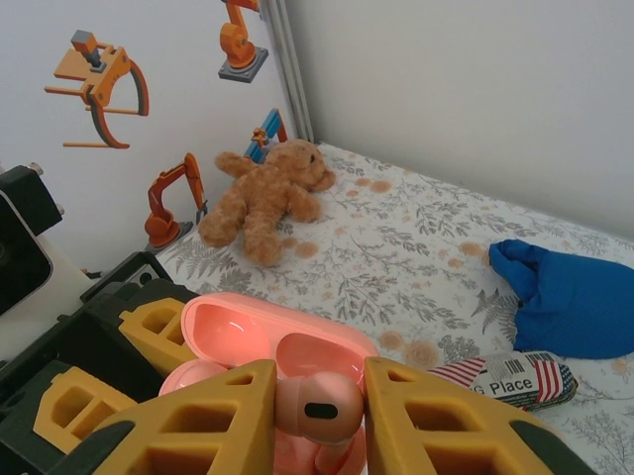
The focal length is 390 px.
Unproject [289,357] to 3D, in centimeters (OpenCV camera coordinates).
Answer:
(-0.8, 3.3, 10.5)

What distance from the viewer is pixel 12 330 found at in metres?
0.143

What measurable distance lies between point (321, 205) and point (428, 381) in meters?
0.673

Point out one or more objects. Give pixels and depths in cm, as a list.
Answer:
- earbud (317, 406): 8.4 cm

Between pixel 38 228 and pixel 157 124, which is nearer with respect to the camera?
pixel 38 228

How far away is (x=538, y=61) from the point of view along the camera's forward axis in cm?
52.9

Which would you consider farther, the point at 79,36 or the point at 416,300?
the point at 79,36

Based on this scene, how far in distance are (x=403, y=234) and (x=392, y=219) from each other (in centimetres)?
4.3

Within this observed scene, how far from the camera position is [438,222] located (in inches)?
25.51

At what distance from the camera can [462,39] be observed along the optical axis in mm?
587

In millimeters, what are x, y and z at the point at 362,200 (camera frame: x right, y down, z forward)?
(82, -68, 731)

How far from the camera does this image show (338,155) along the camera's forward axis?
0.864m

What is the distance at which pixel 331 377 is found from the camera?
3.42 inches

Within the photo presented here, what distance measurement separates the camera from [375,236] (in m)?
0.653

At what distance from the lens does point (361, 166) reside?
32.12 inches

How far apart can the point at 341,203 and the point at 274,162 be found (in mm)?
146

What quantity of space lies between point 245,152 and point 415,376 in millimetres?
844

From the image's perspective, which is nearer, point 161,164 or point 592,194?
point 592,194
